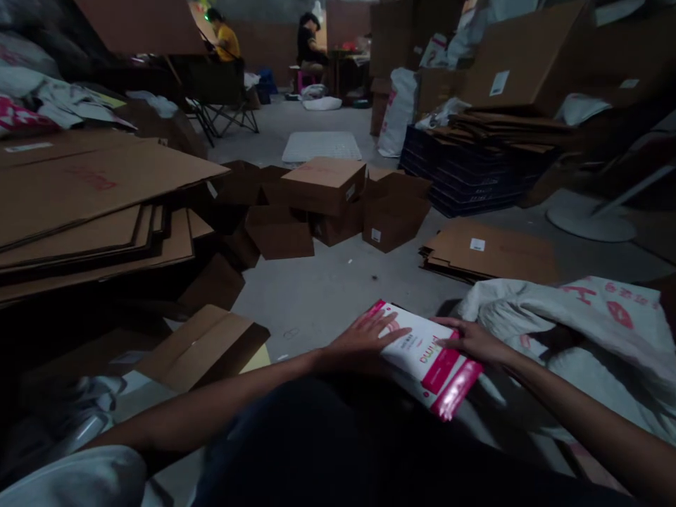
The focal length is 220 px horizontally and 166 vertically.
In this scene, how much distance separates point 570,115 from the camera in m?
1.134

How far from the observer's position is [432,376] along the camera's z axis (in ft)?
1.266

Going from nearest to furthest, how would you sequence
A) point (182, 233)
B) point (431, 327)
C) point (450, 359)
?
1. point (450, 359)
2. point (431, 327)
3. point (182, 233)

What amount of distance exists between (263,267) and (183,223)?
16.74 inches

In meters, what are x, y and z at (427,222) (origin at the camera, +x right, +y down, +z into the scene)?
(0.468, -0.214, 1.108)

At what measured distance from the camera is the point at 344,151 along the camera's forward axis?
1.160m

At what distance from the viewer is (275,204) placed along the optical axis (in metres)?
0.898

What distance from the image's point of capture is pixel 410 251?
993mm

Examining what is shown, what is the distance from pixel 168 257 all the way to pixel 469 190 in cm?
125.0

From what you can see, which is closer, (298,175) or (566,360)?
(566,360)

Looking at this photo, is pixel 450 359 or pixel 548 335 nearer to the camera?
pixel 450 359

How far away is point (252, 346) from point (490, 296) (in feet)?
2.191

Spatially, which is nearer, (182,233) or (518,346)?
(518,346)

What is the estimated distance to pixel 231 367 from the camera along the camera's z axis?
59.1 cm

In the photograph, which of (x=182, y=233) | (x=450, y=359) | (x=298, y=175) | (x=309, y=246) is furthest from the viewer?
(x=309, y=246)

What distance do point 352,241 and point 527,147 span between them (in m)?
0.867

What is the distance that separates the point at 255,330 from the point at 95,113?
110.6 centimetres

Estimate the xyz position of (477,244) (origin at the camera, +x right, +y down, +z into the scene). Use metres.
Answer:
(0.568, -0.052, 0.857)

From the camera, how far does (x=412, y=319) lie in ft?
1.578

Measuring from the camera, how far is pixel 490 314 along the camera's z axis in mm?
455

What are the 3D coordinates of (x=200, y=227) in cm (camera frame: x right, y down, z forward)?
(-36.7, -9.4, 61.4)

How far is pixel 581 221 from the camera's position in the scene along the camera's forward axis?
1067mm

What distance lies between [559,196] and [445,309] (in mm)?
1355
